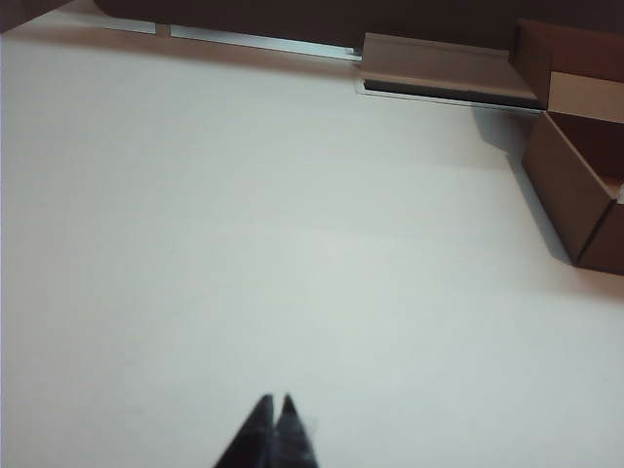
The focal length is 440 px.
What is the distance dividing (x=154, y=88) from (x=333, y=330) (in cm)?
41.7

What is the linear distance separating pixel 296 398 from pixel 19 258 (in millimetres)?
205

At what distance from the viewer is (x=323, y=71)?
67.7cm

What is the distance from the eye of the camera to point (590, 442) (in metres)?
0.23

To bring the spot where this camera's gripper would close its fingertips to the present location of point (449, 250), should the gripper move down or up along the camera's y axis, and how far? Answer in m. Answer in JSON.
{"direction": "up", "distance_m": 0.026}

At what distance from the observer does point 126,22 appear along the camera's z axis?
713mm

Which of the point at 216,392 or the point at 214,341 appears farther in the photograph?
the point at 214,341

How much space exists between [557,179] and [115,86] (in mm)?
497

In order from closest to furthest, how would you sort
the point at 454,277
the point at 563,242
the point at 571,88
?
the point at 454,277
the point at 563,242
the point at 571,88

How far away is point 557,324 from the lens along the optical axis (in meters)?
0.30

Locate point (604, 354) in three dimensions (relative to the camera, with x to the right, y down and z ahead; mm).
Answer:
(183, 77, 285)

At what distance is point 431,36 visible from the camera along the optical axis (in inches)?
27.56

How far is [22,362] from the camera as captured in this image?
23.2 centimetres

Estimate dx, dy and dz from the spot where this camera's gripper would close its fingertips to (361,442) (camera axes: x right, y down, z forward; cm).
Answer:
(2.9, 6.4, 12.5)

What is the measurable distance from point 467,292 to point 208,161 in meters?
0.26

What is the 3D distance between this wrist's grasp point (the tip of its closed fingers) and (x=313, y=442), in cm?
13.7

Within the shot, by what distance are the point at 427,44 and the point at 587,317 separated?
0.52 metres

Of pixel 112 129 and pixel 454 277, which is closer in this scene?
pixel 454 277

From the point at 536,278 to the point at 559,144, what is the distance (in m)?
0.15

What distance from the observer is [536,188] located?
0.45 m

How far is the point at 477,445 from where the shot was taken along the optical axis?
226mm

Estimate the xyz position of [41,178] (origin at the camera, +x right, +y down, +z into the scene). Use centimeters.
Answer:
(-22.9, -4.6, 36.5)

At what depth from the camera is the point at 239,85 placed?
58.8 cm

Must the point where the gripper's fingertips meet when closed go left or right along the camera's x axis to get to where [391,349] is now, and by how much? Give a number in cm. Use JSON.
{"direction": "right", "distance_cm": 5.2}

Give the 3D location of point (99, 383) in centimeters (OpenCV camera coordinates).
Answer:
(-11.3, 7.6, 22.8)

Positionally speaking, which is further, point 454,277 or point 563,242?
point 563,242

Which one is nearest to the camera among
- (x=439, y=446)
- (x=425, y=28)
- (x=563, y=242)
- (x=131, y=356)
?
(x=439, y=446)
